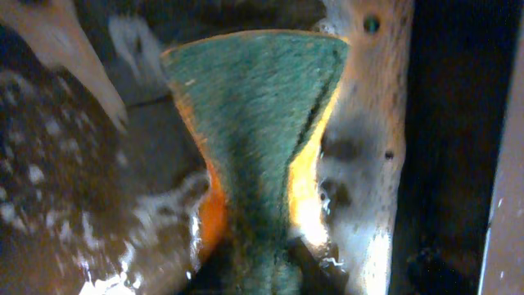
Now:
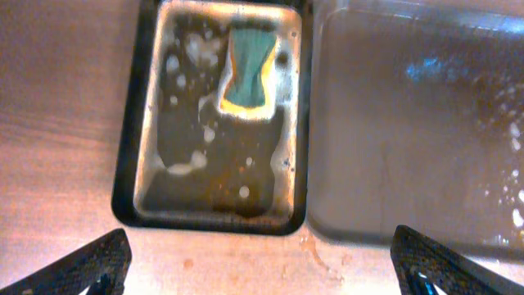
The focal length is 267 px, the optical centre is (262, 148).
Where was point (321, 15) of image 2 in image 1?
out of view
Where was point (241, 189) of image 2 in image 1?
out of view
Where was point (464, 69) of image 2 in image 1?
out of view
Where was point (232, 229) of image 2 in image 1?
out of view
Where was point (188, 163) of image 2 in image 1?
out of view
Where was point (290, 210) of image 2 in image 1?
out of view
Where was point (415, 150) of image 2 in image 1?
out of view
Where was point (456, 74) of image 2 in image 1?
out of view
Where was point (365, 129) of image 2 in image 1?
out of view
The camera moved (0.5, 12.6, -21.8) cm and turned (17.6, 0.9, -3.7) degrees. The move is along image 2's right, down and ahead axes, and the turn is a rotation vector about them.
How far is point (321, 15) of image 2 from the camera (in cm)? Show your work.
Match in image 1: out of view, so can't triangulate
Depth by eye ≈ 32.9 cm
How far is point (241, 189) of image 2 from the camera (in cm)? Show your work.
Match in image 1: out of view, so can't triangulate
Depth by eye ≈ 29.2 cm
